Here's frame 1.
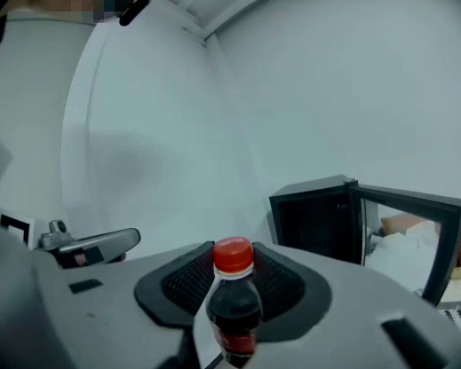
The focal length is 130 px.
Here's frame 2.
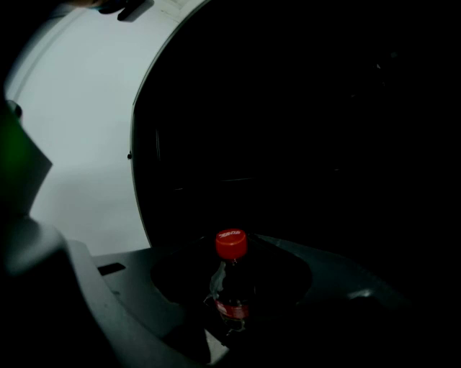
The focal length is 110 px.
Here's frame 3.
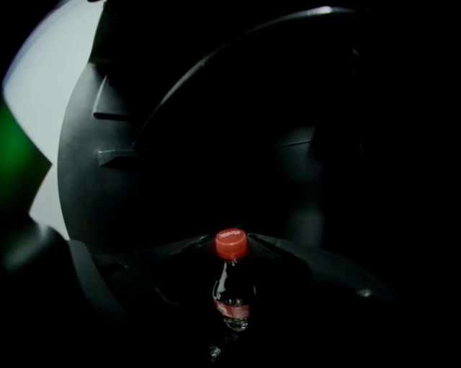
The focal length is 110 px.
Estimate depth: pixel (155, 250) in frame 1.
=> 49.6 cm
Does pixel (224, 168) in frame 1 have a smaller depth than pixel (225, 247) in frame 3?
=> nope
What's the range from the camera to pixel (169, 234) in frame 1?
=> 56.4 cm
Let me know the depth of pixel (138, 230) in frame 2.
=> 38.6 cm
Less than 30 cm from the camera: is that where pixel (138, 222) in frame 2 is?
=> nope
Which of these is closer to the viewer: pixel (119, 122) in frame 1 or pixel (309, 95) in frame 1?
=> pixel (119, 122) in frame 1
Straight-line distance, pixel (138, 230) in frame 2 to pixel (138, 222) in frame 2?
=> 4.7 cm
